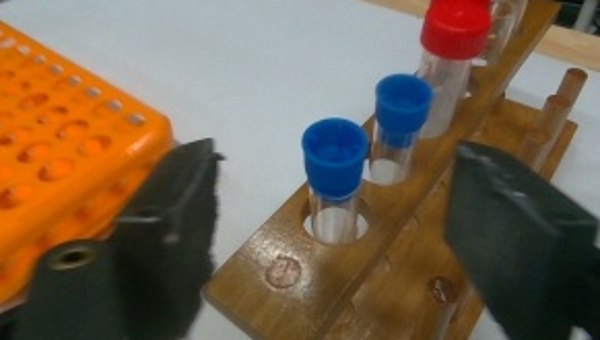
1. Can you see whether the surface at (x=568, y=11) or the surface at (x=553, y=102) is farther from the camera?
the surface at (x=568, y=11)
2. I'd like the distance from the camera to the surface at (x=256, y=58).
0.376 metres
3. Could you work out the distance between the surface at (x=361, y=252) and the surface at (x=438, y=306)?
0.028 metres
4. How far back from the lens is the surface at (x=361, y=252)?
0.135 metres
